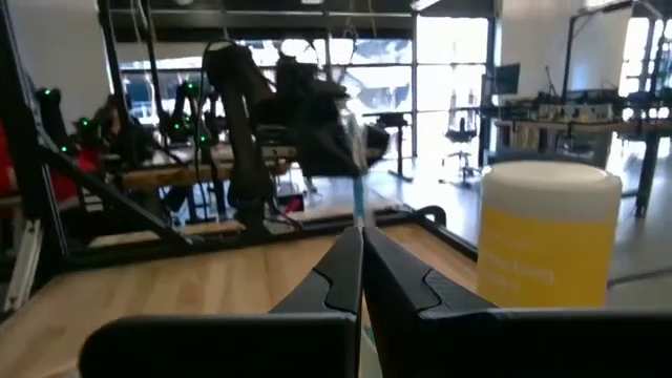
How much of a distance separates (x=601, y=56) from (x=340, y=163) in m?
4.326

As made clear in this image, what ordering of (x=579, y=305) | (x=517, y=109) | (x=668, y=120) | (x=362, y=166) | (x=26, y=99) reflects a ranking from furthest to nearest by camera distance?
(x=517, y=109), (x=668, y=120), (x=26, y=99), (x=362, y=166), (x=579, y=305)

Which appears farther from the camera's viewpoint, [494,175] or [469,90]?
[469,90]

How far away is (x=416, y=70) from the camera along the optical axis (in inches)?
188.28

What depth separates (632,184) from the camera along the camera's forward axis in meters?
3.075

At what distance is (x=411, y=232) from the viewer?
733 mm

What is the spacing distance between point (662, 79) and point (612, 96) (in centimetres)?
50.7

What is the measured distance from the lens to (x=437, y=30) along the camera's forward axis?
467.0cm

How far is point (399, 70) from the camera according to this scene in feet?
15.696

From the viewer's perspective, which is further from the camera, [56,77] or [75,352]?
[56,77]

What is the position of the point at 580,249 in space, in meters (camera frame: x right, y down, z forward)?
(0.191, 0.050, 0.260)

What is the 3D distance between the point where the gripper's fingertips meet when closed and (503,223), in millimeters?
219

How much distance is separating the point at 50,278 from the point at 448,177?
13.904 ft

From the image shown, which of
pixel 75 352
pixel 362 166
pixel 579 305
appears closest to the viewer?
pixel 579 305

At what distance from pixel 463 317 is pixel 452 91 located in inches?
208.99

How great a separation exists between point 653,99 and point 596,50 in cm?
74.1

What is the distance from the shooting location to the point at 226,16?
4.081 m

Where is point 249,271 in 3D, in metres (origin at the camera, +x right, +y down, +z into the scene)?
(-0.148, 0.150, 0.594)

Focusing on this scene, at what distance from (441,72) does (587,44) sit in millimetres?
1742

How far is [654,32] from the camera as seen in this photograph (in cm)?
318.8

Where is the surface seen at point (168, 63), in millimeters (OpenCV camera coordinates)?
(-1781, -1312, 3632)

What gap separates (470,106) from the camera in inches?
184.67

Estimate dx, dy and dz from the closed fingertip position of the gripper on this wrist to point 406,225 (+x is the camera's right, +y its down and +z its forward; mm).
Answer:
(155, 72, 666)

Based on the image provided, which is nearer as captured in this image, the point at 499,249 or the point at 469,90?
the point at 499,249

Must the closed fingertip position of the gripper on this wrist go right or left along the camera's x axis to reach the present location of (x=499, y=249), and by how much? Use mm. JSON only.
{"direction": "right", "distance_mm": 132}

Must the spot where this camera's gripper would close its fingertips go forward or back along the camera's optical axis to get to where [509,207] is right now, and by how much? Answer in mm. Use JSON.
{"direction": "forward", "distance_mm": 167}

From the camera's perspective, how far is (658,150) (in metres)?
2.916
